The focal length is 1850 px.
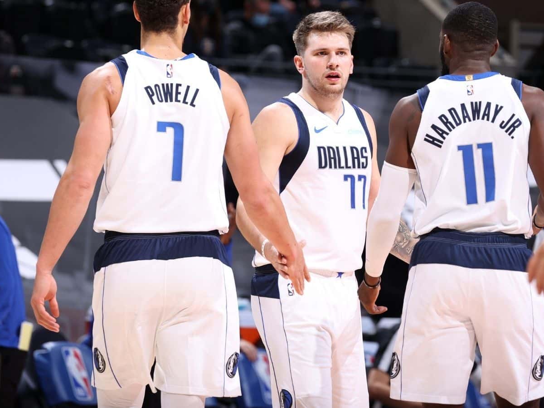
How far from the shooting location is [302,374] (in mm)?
8757

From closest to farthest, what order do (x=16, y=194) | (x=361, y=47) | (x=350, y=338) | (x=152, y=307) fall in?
(x=152, y=307) < (x=350, y=338) < (x=16, y=194) < (x=361, y=47)

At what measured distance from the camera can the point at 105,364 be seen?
24.6 feet

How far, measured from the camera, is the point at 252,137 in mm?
8072

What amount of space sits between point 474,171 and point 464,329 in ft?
2.27

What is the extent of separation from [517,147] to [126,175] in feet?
5.84

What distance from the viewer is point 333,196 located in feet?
30.2

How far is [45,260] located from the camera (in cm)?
732

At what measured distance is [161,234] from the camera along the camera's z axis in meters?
7.53

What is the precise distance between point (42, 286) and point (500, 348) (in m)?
2.01

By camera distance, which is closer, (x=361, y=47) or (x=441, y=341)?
(x=441, y=341)

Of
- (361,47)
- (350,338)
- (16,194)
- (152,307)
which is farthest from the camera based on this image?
(361,47)

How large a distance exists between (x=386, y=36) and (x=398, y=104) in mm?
19506

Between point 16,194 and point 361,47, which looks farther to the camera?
point 361,47

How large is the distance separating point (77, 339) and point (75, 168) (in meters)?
9.73

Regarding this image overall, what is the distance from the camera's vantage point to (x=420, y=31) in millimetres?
28959

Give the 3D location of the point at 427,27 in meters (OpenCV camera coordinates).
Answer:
(2.39, -2.71, 28.43)

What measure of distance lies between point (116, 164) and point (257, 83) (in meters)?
11.7

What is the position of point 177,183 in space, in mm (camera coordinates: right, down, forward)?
(-385, -84, 7521)

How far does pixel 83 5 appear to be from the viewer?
85.5ft

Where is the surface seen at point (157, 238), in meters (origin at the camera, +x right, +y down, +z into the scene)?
(-0.46, 0.14, 7.50)

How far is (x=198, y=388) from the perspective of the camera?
24.1 feet

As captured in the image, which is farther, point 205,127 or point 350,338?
point 350,338
